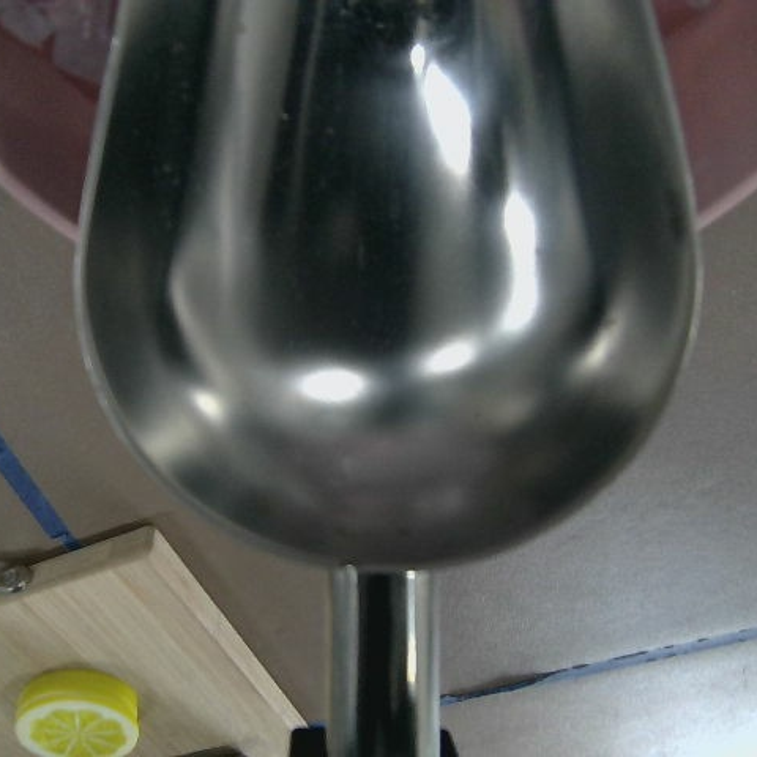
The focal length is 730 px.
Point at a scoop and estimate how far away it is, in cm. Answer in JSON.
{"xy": [387, 264], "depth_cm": 10.6}
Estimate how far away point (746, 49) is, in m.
0.16
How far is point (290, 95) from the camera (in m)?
0.10
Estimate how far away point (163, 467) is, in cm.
11.3
